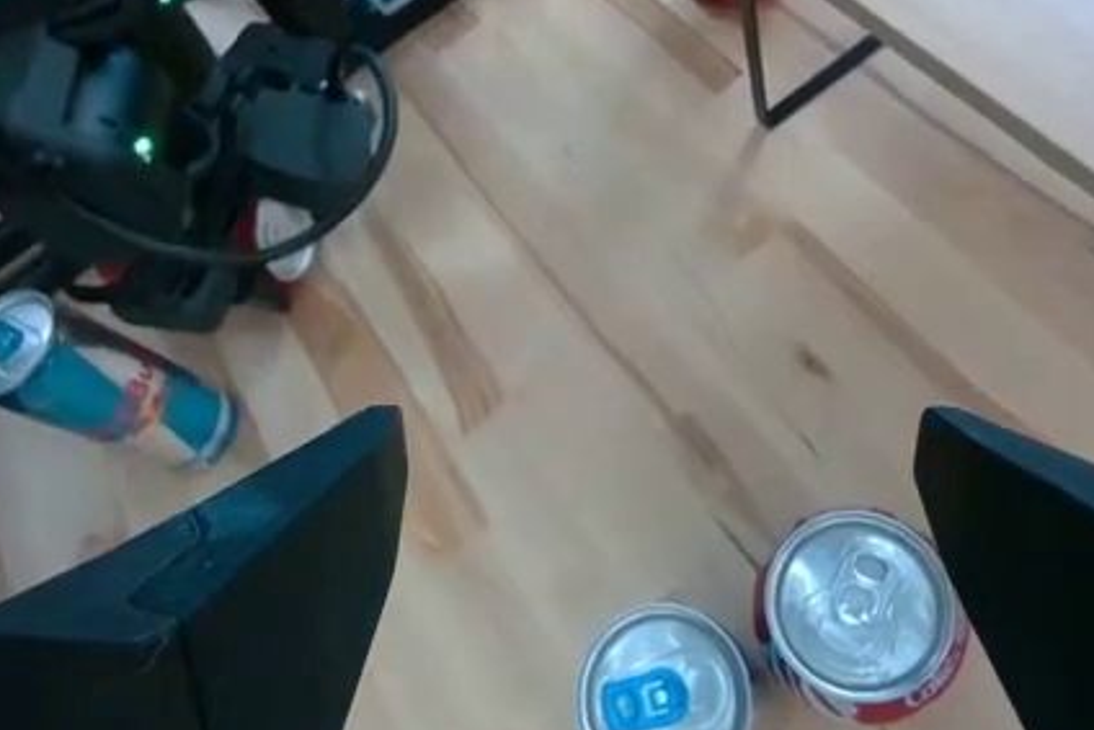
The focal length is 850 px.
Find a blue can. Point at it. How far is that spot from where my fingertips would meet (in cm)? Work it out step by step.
Where the fingertips would meet: at (688, 455), depth ≈ 10.9 cm
Blue can: at (45, 365), depth ≈ 37.0 cm
Ahead = object depth - fingertip depth = 37.0 - 10.9 = 26.1 cm
Right of the fingertips ≈ -25.9 cm
Down from the fingertips ≈ 0.5 cm
Straight-line distance = sqrt(ahead^2 + right^2 + down^2) = sqrt(26.1^2 + (-25.9)^2 + 0.5^2) = 36.8 cm
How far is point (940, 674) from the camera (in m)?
0.238
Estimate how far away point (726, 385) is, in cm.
42.0
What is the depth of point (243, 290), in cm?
42.3
